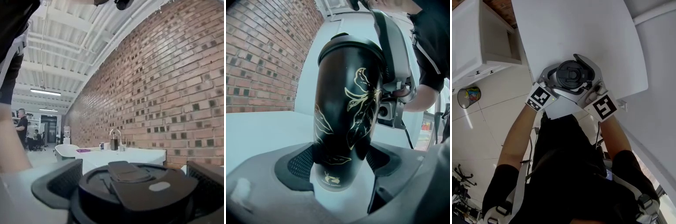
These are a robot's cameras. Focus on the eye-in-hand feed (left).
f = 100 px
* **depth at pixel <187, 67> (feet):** 1.9
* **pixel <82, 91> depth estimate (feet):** 10.8
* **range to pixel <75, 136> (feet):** 12.0
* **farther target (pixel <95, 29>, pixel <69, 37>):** pixel <69, 37>
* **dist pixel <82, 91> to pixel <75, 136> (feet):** 5.3
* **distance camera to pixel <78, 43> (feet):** 6.7
